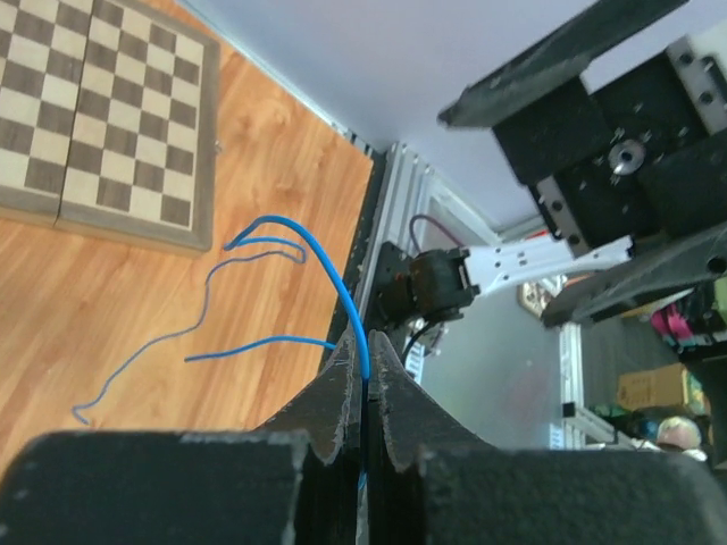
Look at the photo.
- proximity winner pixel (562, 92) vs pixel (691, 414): pixel (562, 92)
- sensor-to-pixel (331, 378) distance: 99 millimeters
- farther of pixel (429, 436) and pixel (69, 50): pixel (69, 50)
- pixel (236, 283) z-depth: 561 millimeters
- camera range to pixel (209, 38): 614 millimeters
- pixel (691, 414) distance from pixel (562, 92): 2911 millimeters
